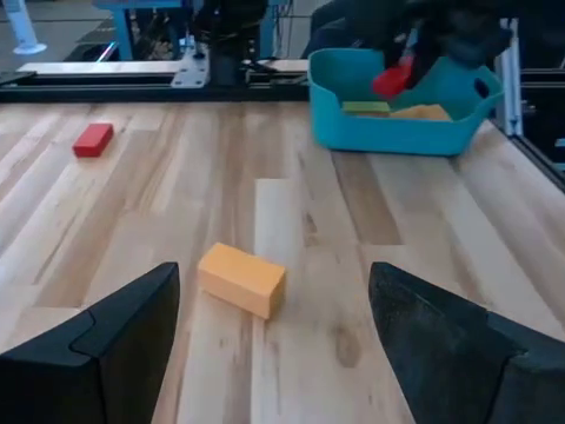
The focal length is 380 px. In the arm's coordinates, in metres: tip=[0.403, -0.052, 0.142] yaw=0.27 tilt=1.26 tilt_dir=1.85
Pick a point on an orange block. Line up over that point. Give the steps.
Orange block: pixel (241, 279)
Spot straight below the gripper: below the image
Offset right in the image ≈ -0.015 m
Offset up in the image ≈ 0.111 m
Image right, in the arm's axes = (cos(yaw), sin(yaw)) = (cos(0.27), sin(0.27)) = (0.964, 0.267)
Image up, in the arm's axes = (-sin(yaw), cos(yaw)) = (-0.267, 0.964)
Move = offset right × image right + offset up × image up = -0.015 × (0.964, 0.267) + 0.111 × (-0.267, 0.964) = (-0.044, 0.103) m
New position = tip + move = (0.403, -0.052) + (-0.044, 0.103) = (0.359, 0.051) m
Distance to move = √((-0.044)² + 0.103²) = 0.112 m
Lined up already (within 0.02 m)? 0.112 ≥ 0.02, so no
